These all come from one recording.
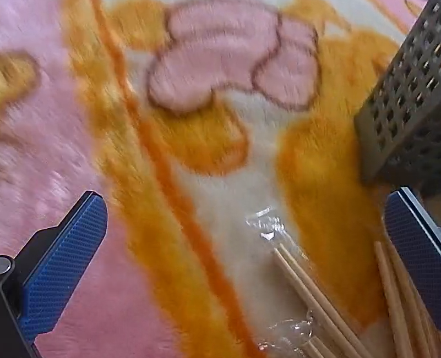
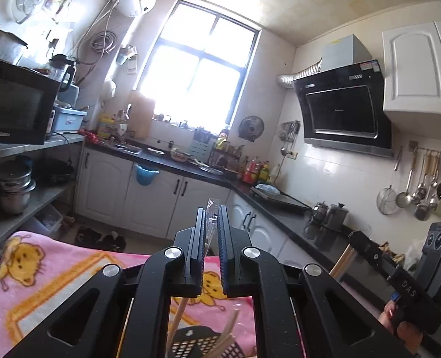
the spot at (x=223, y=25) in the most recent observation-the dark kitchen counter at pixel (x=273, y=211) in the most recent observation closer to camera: dark kitchen counter at pixel (x=273, y=211) in the most recent observation
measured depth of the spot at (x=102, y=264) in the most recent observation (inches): 19
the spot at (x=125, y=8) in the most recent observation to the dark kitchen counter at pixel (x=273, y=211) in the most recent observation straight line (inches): 79
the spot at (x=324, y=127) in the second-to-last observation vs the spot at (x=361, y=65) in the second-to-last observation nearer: spot at (x=324, y=127) in the second-to-last observation
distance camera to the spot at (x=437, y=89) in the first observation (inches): 6
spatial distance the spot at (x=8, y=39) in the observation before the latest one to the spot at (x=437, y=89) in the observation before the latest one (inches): 11
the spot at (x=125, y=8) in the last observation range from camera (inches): 43
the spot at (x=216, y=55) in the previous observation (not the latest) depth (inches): 10
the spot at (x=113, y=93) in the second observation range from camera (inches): 60
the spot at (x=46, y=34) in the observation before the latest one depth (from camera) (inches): 8
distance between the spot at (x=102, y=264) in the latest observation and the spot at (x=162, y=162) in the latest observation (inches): 45
